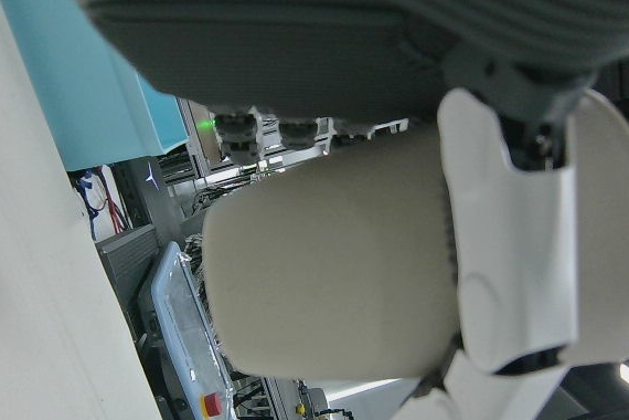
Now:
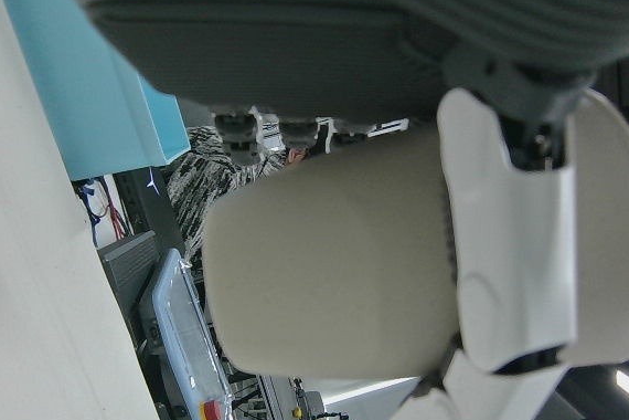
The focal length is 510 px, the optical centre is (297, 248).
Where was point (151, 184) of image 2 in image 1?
[150, 178]
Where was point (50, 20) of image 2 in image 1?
[43, 7]
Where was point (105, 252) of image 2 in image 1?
[103, 245]
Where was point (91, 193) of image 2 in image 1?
[88, 187]
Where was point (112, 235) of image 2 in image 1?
[110, 229]
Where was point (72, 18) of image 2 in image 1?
[65, 5]
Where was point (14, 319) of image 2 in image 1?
[8, 308]
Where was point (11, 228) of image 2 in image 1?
[4, 216]
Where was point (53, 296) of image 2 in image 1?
[48, 286]
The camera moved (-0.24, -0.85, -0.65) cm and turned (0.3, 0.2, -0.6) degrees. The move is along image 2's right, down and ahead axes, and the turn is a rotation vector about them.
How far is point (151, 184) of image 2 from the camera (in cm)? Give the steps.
Same point in image 1: (150, 178)
Lens distortion: small
Corrected for the turn = (150, 178) rotated by (-0.3, -0.2, 0.6) degrees = (149, 179)
Shift in y = 179 - 184 = -5 px, too small to triangulate
Estimated depth ≈ 100.7 cm
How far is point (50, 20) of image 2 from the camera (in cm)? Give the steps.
Same point in image 1: (43, 7)
Lens distortion: small
Corrected for the turn = (43, 7) rotated by (-0.3, -0.2, 0.6) degrees = (44, 7)
Shift in y = 7 - 20 = -13 px
Pixels from centre = 7 - 248 = -241 px
Depth = (focal length * move down - pixels from centre * move ahead) / shift = (510 * (-0.85) - (-241) * (-0.65)) / (-13) = (-433.5 - 156.65) / (-13) = -590.15 / (-13) = 45.4 cm
